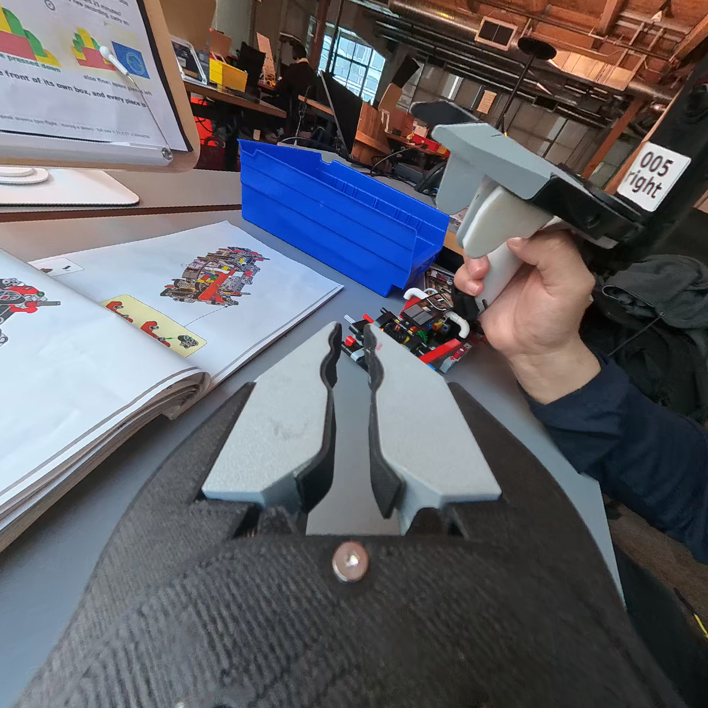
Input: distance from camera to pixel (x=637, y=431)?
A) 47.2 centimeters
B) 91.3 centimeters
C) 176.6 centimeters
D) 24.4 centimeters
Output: D)
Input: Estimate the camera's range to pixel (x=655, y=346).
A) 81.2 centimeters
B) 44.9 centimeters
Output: A)
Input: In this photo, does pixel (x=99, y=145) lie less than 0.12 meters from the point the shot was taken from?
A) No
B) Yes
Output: A)
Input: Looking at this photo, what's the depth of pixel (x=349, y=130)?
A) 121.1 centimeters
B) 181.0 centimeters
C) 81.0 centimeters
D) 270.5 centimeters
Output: C)
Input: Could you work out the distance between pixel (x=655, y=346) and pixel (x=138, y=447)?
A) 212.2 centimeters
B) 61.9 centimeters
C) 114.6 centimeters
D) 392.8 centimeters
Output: C)
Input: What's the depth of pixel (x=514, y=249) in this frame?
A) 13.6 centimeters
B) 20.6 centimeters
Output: B)
